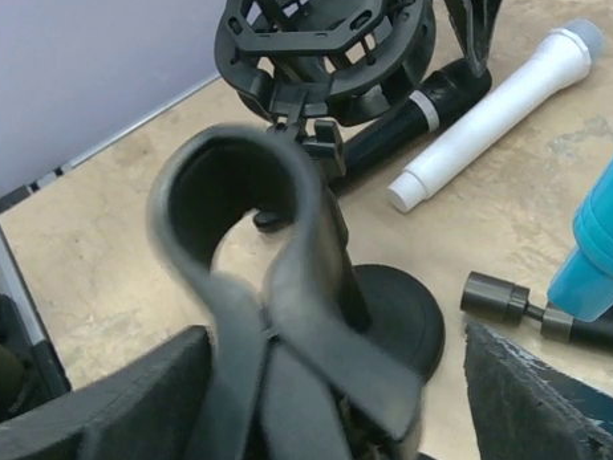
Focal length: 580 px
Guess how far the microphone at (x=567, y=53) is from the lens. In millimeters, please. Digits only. 479
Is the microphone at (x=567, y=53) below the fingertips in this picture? no
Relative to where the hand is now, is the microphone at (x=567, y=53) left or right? right
